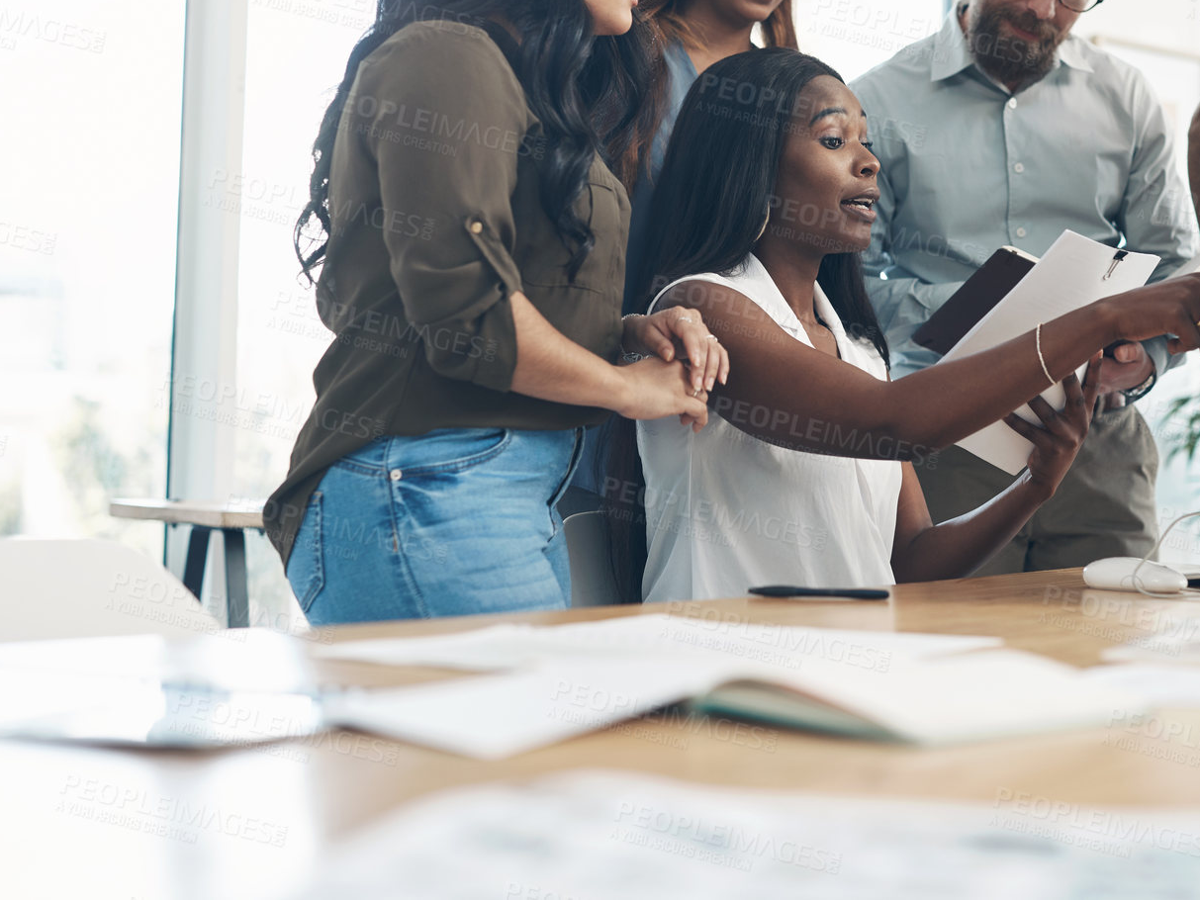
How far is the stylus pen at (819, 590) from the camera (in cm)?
130.1
